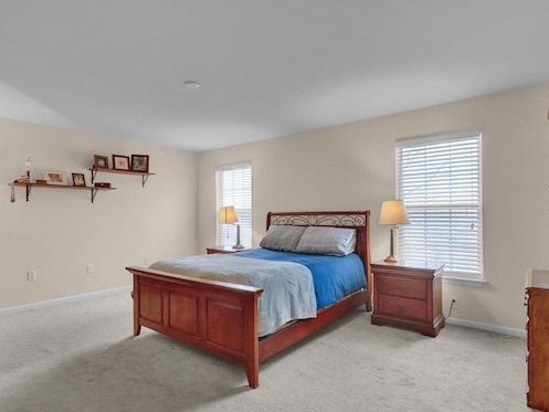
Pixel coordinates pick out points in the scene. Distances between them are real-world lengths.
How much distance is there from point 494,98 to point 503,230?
4.38ft

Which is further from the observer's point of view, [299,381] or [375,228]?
[375,228]

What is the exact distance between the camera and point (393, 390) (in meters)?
2.23

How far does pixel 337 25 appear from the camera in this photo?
7.16 ft

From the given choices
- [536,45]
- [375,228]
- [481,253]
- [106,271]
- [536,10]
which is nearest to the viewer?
[536,10]

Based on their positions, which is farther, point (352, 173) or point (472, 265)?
point (352, 173)

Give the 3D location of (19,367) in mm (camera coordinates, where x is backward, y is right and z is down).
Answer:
(-2581, -2033, 1287)

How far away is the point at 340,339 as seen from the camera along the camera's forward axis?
3129 millimetres

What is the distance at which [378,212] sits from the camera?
412 cm

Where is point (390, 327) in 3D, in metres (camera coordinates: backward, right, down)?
(-3.44, 1.22, 1.28)

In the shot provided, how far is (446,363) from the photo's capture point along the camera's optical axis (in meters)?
2.63

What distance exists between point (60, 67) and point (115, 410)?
8.60 ft

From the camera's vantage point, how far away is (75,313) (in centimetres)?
403

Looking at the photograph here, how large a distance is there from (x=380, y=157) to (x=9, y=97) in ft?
13.5

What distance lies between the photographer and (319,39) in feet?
7.70

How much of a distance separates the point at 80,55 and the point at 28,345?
8.59 ft

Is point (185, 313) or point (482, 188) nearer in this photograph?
point (185, 313)

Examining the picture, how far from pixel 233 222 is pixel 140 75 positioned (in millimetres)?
2731

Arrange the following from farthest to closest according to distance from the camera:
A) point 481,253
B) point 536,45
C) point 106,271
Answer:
point 106,271
point 481,253
point 536,45

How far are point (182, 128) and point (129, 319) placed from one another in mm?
2582

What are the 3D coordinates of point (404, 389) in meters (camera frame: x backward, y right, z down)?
(-2.25, 0.90, 1.27)

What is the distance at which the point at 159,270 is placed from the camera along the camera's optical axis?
313 centimetres

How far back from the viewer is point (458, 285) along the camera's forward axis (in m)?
3.55
